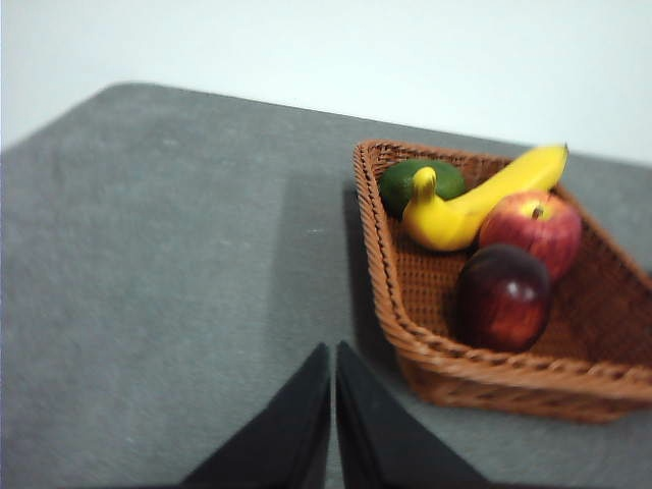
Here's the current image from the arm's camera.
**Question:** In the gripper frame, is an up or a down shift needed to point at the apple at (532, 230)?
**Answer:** Down.

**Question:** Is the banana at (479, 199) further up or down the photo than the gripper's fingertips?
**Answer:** Up.

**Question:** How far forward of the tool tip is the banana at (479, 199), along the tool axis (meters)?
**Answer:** About 0.270 meters.

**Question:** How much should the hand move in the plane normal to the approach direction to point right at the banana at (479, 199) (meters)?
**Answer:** Right: 0.120 meters and down: 0.028 meters.

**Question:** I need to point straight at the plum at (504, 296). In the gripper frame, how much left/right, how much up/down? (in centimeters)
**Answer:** Right: 9.9 centimeters and down: 5.2 centimeters.

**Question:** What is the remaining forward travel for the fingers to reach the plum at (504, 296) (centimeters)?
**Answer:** About 13.9 centimeters.

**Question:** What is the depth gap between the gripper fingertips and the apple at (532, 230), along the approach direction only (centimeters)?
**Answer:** About 20.3 centimeters.

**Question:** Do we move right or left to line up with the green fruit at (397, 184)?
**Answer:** Right.

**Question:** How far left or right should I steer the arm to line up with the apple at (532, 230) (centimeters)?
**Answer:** Right: 13.8 centimeters.

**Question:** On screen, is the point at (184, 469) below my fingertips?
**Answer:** Yes.

